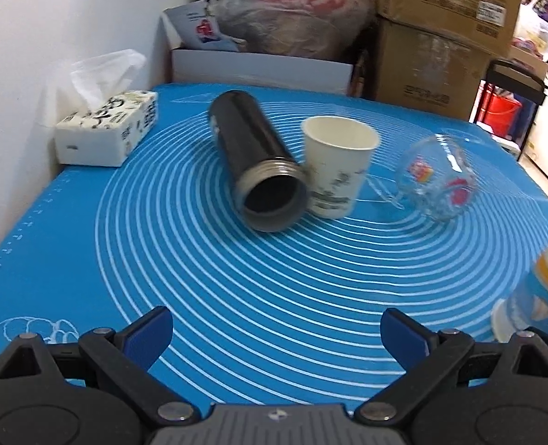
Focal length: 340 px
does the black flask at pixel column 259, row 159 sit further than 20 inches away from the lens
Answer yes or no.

No

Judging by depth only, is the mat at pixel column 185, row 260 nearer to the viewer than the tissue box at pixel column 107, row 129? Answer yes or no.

Yes

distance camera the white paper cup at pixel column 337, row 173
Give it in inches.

11.2 inches

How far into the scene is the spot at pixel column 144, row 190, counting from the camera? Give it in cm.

33.3 centimetres

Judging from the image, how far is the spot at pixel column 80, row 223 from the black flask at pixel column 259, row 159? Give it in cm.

17.6 centimetres

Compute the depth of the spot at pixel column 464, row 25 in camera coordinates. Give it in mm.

499 millimetres

